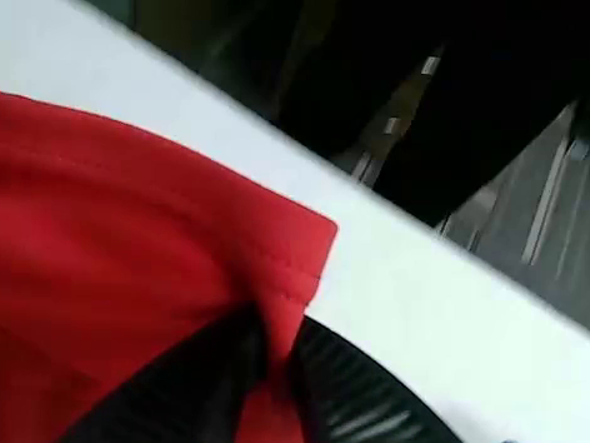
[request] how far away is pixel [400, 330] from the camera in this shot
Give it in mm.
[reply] 385 mm.
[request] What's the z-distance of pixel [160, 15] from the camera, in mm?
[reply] 1314 mm.
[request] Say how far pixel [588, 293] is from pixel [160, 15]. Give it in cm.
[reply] 118.3 cm.
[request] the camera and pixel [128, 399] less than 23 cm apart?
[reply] Yep.
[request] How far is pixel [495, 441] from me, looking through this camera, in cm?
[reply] 36.4 cm.
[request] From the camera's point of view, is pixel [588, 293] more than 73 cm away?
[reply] Yep.
